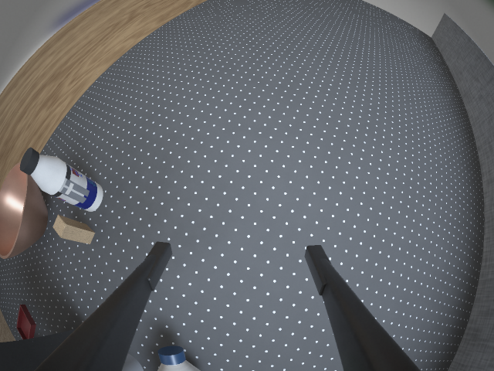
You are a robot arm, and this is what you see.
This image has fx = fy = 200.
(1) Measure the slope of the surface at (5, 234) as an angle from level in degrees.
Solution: 62 degrees
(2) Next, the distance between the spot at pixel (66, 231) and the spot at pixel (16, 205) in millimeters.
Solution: 247 millimeters
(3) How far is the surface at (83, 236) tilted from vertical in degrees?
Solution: 0 degrees
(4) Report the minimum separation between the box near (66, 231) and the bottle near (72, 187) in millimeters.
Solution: 21 millimeters
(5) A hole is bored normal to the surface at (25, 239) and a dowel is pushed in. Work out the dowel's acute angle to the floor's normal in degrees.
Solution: 63 degrees
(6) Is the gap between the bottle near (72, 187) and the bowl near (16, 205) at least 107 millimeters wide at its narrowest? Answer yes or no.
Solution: no
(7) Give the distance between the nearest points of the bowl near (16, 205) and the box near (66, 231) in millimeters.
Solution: 71 millimeters
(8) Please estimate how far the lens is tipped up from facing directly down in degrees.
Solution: 21 degrees
